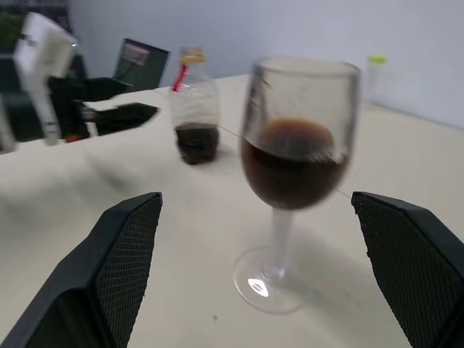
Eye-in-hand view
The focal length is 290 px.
(1) To help someone find the yellow cap at (374,58), should I tell them to look left of the bottle at (193,96) in the image?
Solution: no
(2) If we keep only the pixel columns to the left of the drink's center, is the yellow cap at (374,58)'s center kept?
Solution: no
(3) After exchanging the positions of the yellow cap at (374,58) and the drink, would the camera see the drink as the nearer of the two?
Solution: no
(4) If the two objects were slid sideways until they lined up along the camera's line of sight, which would block the other from view, the yellow cap at (374,58) or the drink?
Solution: the drink
